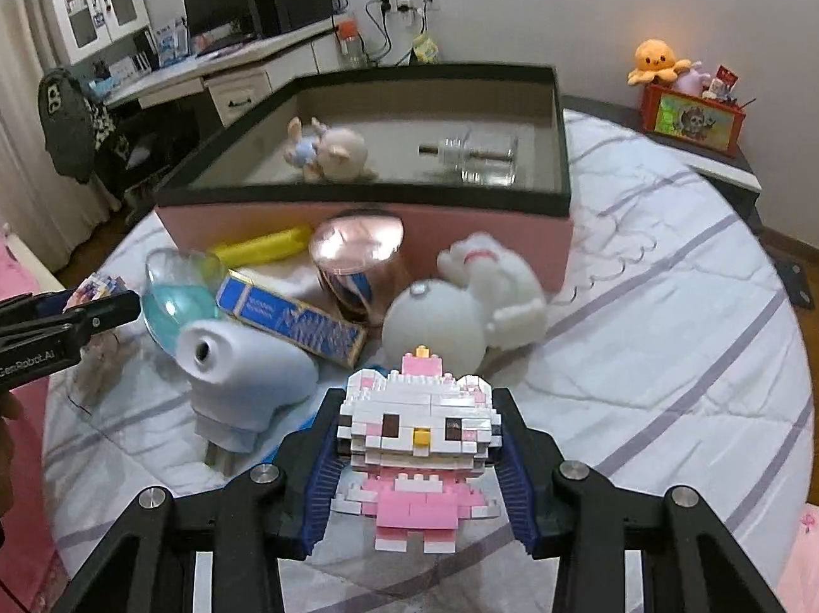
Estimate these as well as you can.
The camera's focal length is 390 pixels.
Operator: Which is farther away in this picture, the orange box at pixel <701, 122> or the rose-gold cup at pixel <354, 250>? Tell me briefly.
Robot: The orange box sits farther back.
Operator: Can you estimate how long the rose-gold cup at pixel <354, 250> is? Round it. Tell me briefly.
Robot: It's 2 in long.
